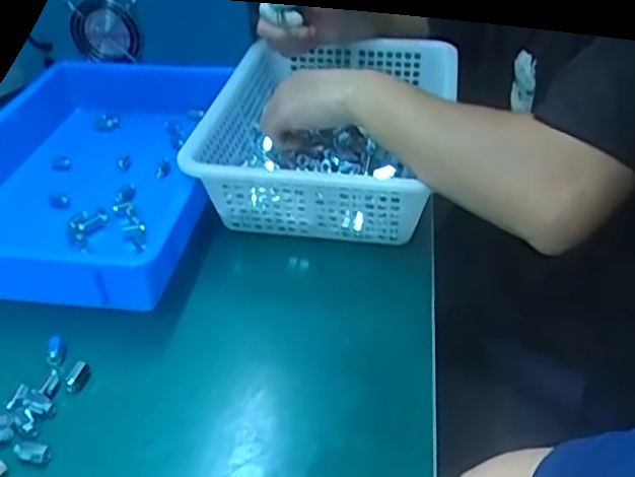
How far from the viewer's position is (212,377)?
50.2 centimetres

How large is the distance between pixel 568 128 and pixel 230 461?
0.311 meters

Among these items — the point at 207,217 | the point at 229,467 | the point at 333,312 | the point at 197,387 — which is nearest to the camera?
the point at 229,467

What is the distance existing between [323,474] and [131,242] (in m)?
0.287

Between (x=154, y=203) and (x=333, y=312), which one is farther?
(x=154, y=203)

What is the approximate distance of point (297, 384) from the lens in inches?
19.43

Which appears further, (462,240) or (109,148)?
(109,148)

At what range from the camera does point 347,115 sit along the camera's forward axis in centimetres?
56.8

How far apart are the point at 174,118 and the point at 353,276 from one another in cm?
34.1

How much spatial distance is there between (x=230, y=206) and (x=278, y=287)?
88mm

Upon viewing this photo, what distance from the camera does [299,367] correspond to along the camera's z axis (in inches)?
19.96

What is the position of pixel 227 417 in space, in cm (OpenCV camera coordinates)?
(-6.3, 12.5, 47.4)

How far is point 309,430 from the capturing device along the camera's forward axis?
1.506 feet

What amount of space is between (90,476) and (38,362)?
108 millimetres

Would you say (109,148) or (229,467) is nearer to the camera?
(229,467)

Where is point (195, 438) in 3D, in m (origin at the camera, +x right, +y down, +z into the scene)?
(-0.083, 0.136, 0.459)

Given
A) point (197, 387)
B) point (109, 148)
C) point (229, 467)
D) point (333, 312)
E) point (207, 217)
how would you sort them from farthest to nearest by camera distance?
1. point (109, 148)
2. point (207, 217)
3. point (333, 312)
4. point (197, 387)
5. point (229, 467)

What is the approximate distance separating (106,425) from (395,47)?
51.8 cm

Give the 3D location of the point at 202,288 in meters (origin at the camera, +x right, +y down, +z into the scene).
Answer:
(-0.097, 0.042, 0.574)

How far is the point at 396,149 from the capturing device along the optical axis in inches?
21.65

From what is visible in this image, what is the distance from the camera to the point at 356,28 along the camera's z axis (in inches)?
29.56

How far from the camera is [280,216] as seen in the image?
23.64 inches

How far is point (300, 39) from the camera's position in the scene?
0.660m
